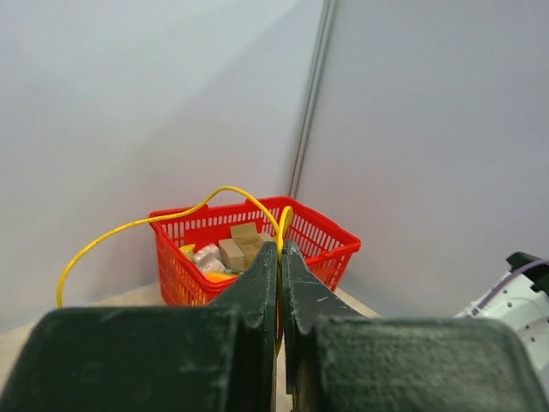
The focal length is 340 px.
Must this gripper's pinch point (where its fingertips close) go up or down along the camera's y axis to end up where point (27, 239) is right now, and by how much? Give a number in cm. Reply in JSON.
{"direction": "down", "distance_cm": 4.8}

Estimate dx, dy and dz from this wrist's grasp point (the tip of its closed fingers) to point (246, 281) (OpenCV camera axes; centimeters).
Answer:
(-1.0, 0.3, -5.3)

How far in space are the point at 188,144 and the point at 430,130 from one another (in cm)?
63.1

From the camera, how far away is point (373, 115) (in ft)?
3.194

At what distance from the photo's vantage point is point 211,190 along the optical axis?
38.77 inches

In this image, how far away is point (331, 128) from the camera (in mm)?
1082

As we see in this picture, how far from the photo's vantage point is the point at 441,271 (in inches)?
35.62

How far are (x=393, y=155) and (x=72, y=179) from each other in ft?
2.649

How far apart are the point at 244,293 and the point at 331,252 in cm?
70.8

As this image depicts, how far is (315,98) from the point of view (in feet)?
3.635

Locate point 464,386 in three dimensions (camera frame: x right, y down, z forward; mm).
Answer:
(16, 16, 29)

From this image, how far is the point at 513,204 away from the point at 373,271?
0.430m

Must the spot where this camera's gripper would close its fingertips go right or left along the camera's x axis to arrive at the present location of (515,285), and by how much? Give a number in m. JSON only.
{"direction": "right", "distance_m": 0.345}

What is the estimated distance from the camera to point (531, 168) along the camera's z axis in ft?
2.405

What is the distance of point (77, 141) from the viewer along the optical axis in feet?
2.240

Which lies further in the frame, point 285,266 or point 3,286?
point 3,286

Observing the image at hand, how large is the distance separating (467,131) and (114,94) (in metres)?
0.814

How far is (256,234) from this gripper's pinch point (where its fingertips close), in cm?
83.1

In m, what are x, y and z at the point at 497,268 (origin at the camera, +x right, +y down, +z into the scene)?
(0.534, 0.150, 0.808)

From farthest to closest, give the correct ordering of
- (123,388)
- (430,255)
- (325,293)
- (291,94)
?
(291,94) → (430,255) → (325,293) → (123,388)

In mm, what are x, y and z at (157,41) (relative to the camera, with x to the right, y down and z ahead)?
(-260, -353, 712)

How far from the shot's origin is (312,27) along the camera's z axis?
3.326 ft

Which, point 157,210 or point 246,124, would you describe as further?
point 246,124

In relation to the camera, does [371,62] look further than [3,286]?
Yes

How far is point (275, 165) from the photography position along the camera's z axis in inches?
44.72

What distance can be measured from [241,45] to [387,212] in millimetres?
616

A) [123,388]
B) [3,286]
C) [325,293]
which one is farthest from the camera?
[3,286]
